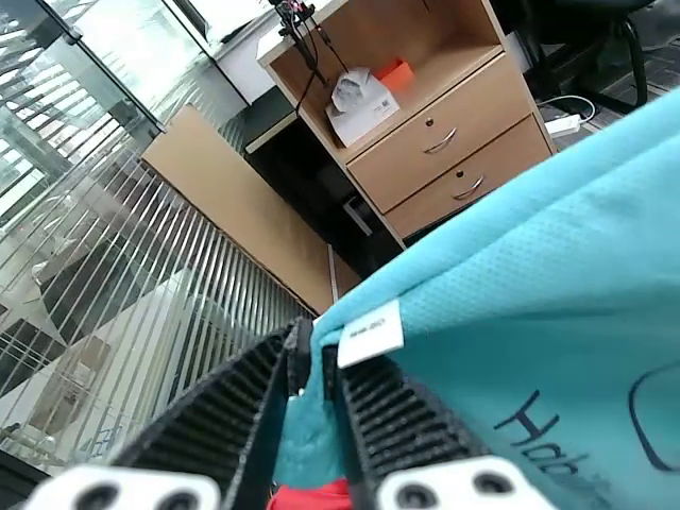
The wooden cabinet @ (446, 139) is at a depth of 143.5cm.
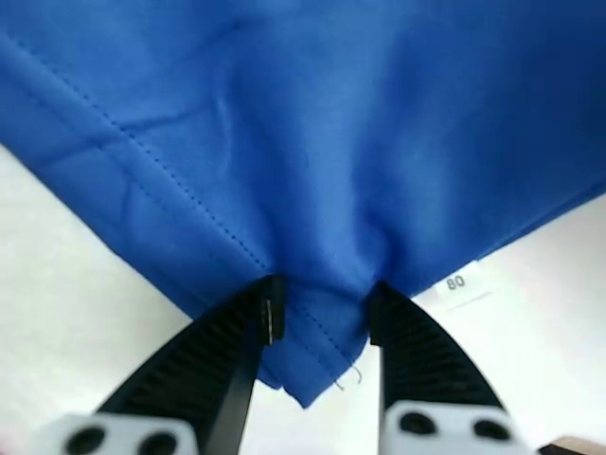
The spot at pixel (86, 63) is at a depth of 10.5cm.
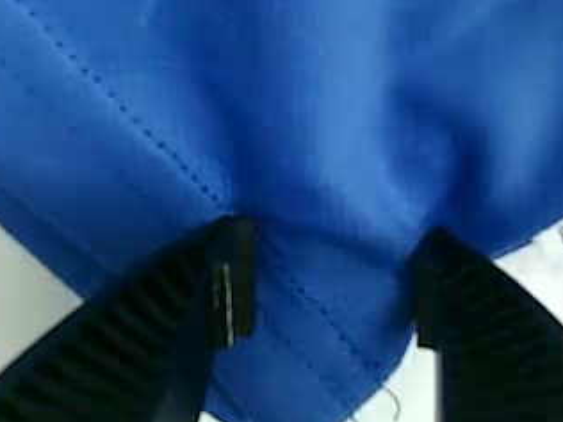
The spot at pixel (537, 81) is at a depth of 11.8cm.
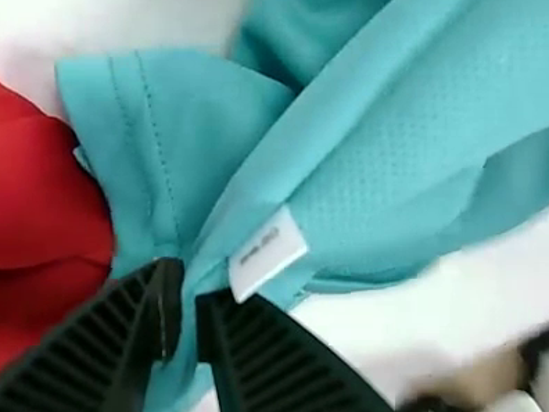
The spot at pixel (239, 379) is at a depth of 9.7cm.
